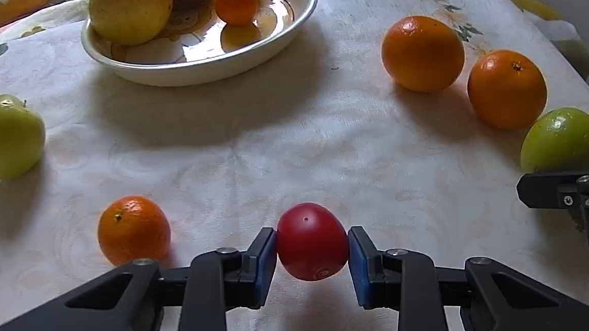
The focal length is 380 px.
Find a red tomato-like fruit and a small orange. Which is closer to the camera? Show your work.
Red tomato-like fruit: at (311, 241), depth: about 13.6 cm
Small orange: at (504, 85), depth: about 21.5 cm
Comparison: 13.6 < 21.5
Closer: red tomato-like fruit
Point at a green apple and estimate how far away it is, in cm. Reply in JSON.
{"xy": [567, 140], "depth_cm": 17.1}
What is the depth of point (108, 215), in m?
0.156
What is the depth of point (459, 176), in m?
0.211
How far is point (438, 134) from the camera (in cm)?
23.3
